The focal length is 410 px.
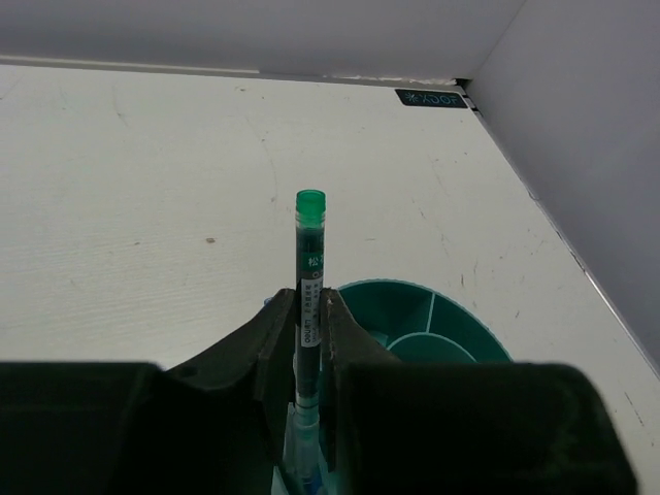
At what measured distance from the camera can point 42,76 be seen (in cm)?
38.0

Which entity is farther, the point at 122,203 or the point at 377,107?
the point at 377,107

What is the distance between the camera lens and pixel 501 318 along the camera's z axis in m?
0.37

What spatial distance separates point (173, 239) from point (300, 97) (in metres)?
0.24

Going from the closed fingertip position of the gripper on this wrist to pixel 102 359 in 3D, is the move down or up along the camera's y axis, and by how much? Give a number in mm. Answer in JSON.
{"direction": "down", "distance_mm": 54}

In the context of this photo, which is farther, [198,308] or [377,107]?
[377,107]

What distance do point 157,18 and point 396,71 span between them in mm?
319

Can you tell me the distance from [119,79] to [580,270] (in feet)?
1.73

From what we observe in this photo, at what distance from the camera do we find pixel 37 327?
262mm

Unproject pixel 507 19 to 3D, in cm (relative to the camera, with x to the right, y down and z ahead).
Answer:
(25.6, -32.0, 55.2)

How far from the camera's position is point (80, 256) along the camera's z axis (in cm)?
29.6

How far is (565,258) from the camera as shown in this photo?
1.466 ft

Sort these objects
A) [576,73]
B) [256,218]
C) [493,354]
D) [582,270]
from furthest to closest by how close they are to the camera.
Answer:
[576,73], [582,270], [256,218], [493,354]

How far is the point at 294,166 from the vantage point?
407 millimetres

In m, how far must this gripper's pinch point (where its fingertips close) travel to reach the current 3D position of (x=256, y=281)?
0.18

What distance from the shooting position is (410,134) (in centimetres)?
49.3

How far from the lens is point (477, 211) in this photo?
44.8cm

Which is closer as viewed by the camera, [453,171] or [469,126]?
[453,171]

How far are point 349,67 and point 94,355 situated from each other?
462 mm

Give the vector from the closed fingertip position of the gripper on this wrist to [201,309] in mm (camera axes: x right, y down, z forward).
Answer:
(-84, 26, 150)

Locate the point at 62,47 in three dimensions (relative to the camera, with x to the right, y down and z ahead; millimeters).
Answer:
(-270, -211, 415)

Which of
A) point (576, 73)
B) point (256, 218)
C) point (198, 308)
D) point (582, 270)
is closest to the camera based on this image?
point (198, 308)

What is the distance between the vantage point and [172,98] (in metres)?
0.41

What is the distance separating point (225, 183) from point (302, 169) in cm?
8.1

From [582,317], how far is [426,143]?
0.25 metres

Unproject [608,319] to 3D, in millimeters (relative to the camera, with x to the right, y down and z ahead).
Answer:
(295, 70, 412)

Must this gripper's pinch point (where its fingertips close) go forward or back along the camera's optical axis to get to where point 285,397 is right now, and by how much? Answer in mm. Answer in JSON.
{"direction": "back", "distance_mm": 31}
